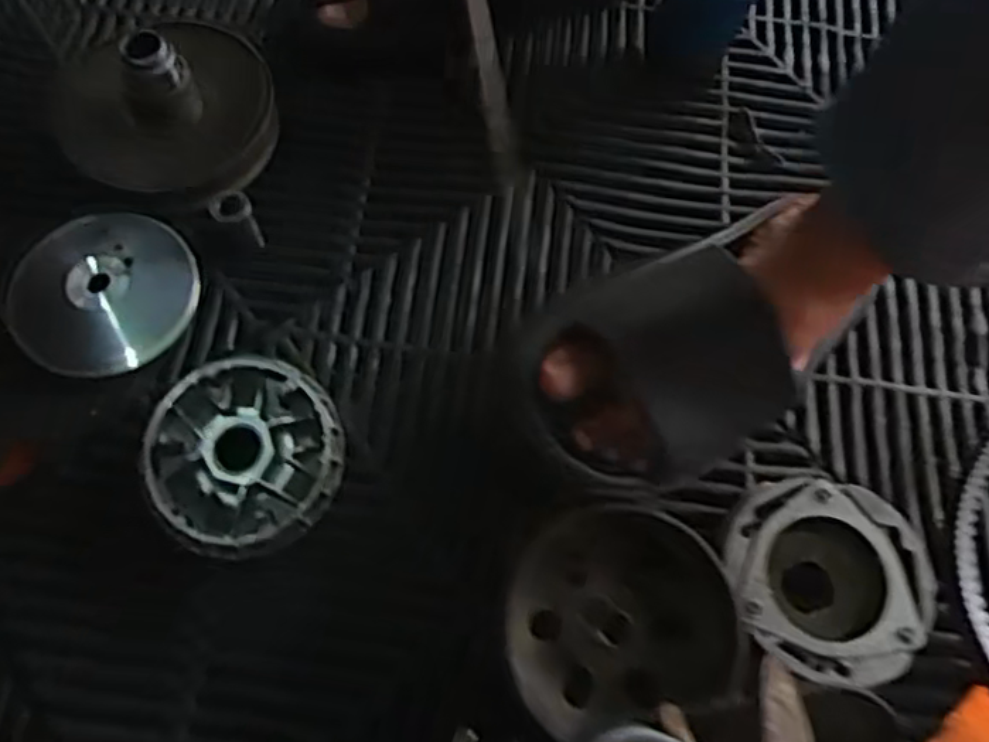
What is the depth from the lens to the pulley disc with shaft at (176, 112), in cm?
57.0
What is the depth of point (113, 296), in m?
0.52
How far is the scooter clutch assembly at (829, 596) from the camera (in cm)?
46.1
